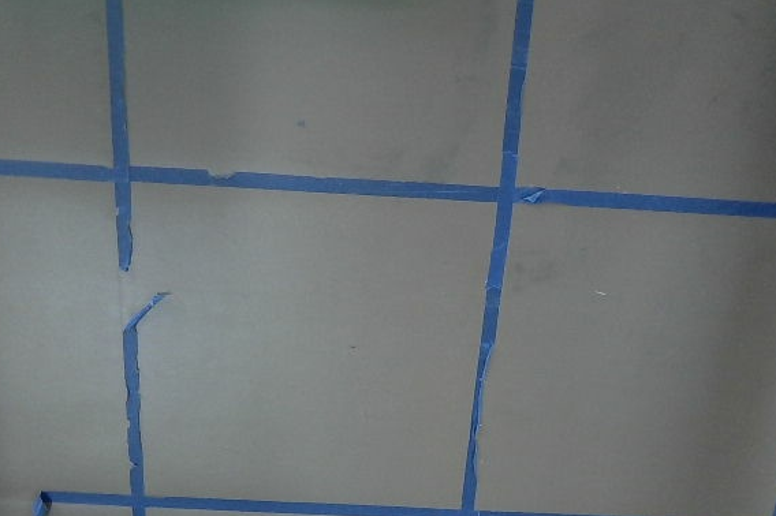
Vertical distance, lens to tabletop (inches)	16
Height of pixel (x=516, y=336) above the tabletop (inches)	0
